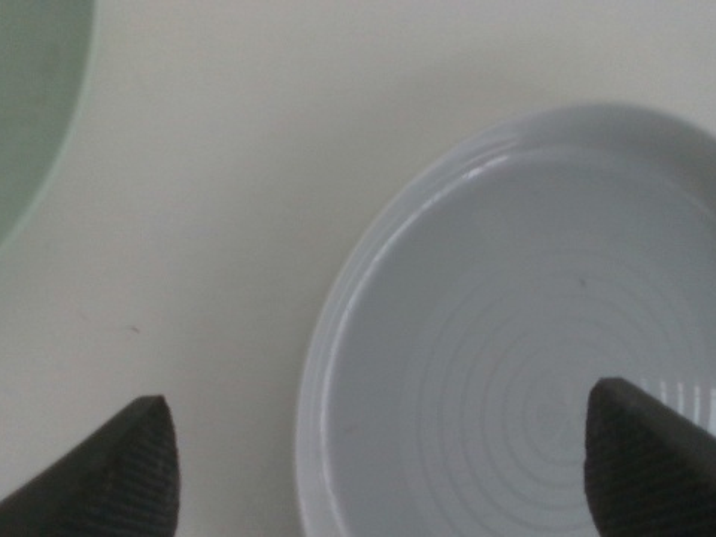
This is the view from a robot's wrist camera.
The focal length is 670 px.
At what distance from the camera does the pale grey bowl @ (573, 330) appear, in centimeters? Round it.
21 centimeters
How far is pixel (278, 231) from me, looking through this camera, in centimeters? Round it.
19 centimeters
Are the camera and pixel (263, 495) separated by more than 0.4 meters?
Nope
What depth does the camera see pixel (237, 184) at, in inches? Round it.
8 inches
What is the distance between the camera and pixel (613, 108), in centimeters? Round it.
22 centimeters
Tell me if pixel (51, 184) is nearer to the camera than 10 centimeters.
Nope
